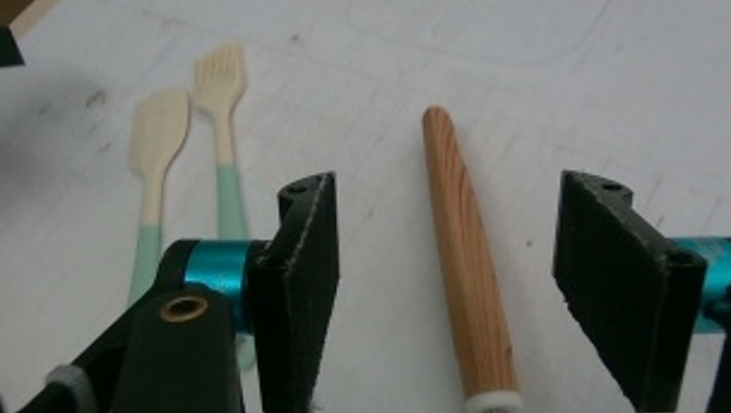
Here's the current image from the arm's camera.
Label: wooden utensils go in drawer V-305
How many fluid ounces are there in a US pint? There are 16 US fluid ounces in a US pint.
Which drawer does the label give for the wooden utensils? Drawer V-305
Which sits further from the lens, the surface at column 162, row 327 or the surface at column 628, row 114? The surface at column 628, row 114 sits farther back.
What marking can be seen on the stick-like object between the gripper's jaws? It has darker wood grain lines running along its length.
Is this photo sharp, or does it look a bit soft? It looks a bit soft and grainy, with little fine detail.
Is the surface at column 453, row 128 in front of the handle at column 467, row 255, as seen from the camera? Yes or no? no
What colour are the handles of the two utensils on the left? They are a pale mint green.
